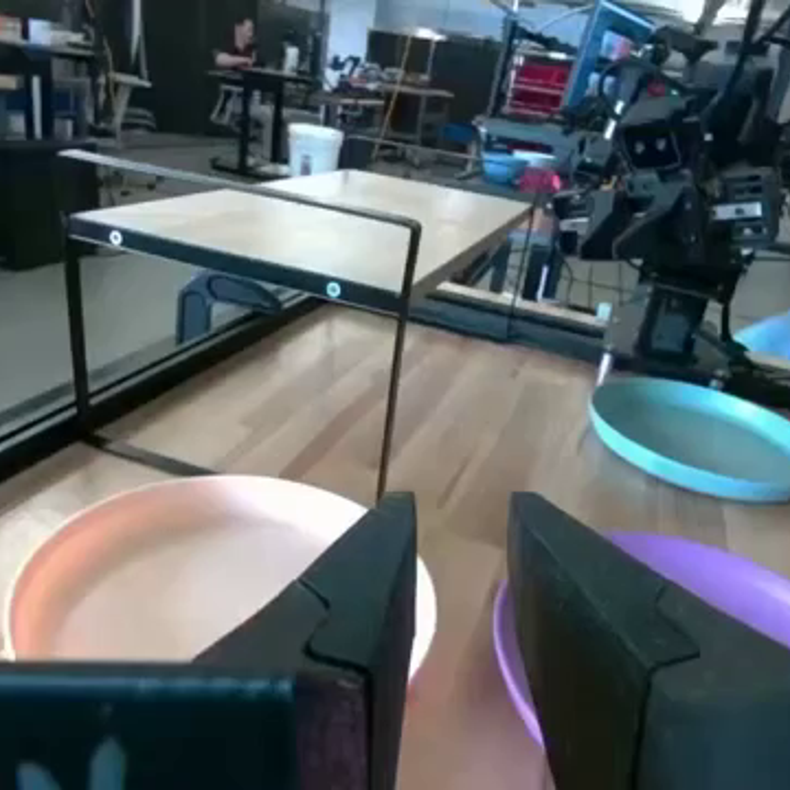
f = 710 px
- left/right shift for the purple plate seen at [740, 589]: 0.172 m to the right
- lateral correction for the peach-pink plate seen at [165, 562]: left
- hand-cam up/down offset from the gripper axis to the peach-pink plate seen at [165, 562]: 0.149 m down
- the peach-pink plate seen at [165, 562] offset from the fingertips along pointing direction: 0.219 m
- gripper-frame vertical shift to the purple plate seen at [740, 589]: 0.174 m down
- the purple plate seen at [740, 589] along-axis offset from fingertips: 0.234 m
